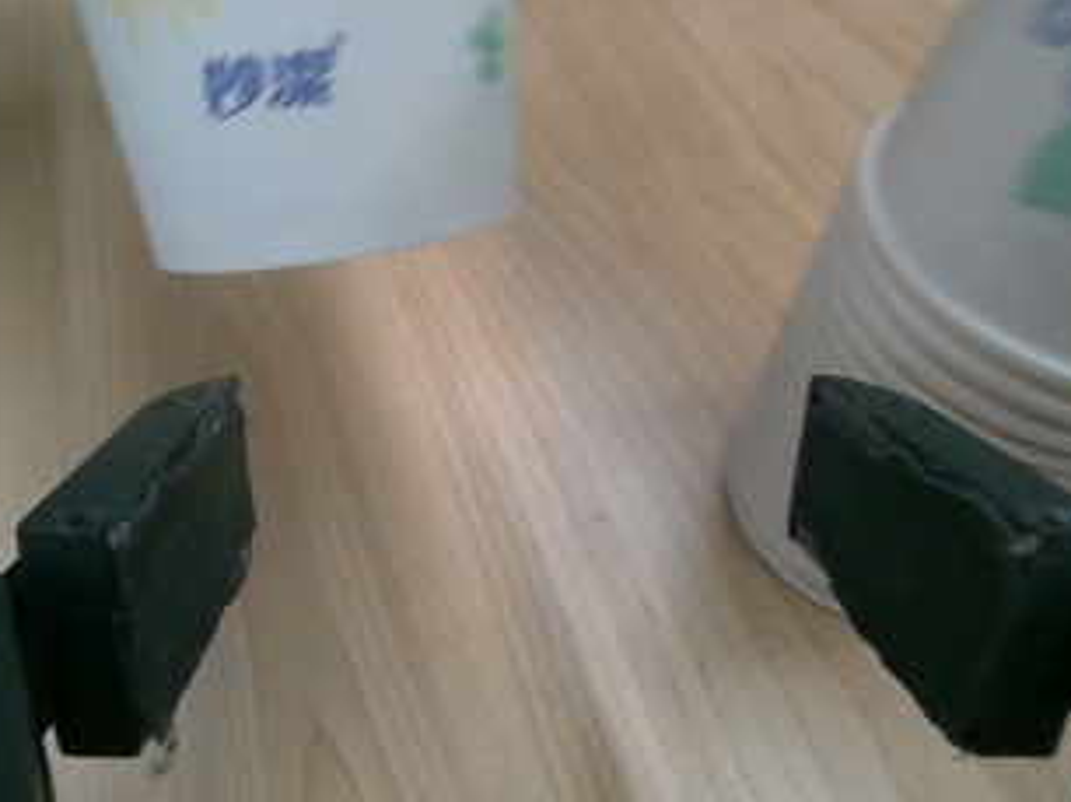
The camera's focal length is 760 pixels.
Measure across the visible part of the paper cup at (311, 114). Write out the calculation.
Actual size ~ 5.0 cm
Opposite edges: (112, 117), (511, 111)
Apparent size = sqrt((511 - 112)**2 + (117 - 111)**2) = 399 px
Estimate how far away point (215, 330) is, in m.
0.23
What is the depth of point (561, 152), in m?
0.27
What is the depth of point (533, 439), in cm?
20.6
